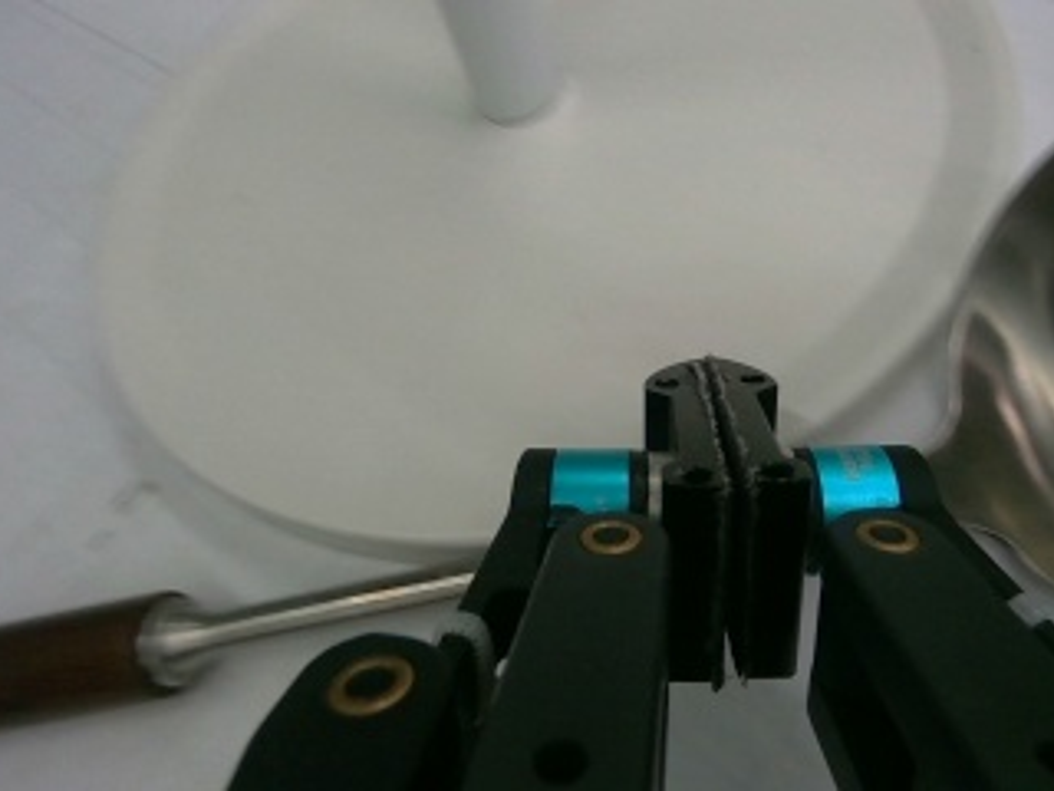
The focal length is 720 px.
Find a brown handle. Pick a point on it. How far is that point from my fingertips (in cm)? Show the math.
Where the fingertips would meet: at (685, 436), depth ~ 11.2 cm
Brown handle: at (21, 670), depth ~ 11.4 cm
Ahead = object depth - fingertip depth = 11.4 - 11.2 = 0.2 cm
Right of the fingertips ~ -10.6 cm
Down from the fingertips ~ 3.8 cm
Total distance = sqrt(ahead**2 + right**2 + down**2) = sqrt(0.2**2 + (-10.6)**2 + 3.8**2) = 11.3 cm
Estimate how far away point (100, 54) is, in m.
0.227
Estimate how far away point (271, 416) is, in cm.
13.0
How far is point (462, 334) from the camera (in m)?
0.131
